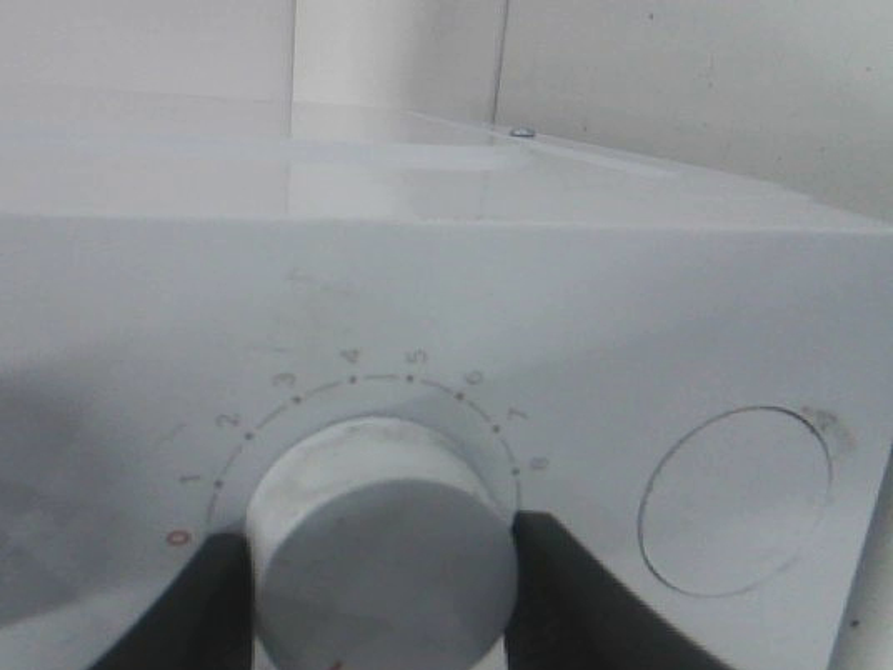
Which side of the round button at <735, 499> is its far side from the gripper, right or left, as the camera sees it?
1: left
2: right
2

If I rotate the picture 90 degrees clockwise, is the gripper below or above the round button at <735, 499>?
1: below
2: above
2

